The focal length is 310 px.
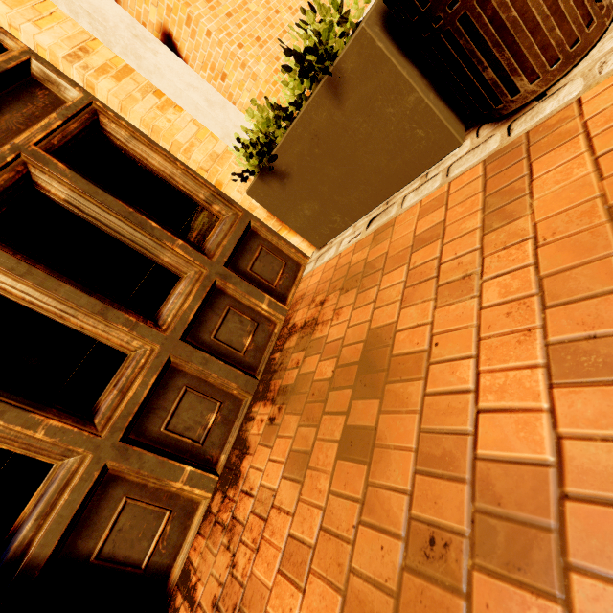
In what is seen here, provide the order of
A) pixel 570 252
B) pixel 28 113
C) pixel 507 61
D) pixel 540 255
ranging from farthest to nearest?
pixel 28 113
pixel 507 61
pixel 540 255
pixel 570 252

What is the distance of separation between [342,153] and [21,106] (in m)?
2.33

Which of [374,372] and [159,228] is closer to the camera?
[374,372]

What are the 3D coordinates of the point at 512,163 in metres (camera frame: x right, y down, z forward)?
(0.98, -0.68, 1.45)

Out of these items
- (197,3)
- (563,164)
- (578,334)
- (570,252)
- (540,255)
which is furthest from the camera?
(197,3)

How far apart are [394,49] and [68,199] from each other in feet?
7.64

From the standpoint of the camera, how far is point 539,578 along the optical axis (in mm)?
663

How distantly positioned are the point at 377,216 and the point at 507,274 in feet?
4.32

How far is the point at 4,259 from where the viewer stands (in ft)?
6.10

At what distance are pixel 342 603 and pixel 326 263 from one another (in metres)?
2.20

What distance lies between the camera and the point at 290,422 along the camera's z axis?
1780mm

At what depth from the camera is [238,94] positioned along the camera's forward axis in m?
3.70

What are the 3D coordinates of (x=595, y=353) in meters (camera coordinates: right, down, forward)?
(0.75, 0.12, 0.79)

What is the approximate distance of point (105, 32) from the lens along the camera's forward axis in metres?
2.39

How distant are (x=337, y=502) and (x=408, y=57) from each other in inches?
86.8

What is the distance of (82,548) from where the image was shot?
68.6 inches

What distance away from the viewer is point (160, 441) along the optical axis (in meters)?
2.09

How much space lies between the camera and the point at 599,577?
0.60 m

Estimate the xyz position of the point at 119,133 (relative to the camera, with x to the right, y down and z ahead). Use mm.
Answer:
(-1550, -1431, 2537)

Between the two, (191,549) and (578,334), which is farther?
(191,549)

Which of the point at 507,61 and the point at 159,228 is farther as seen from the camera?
the point at 159,228

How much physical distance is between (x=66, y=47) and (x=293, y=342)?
2.80 m

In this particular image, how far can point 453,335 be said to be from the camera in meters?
1.18
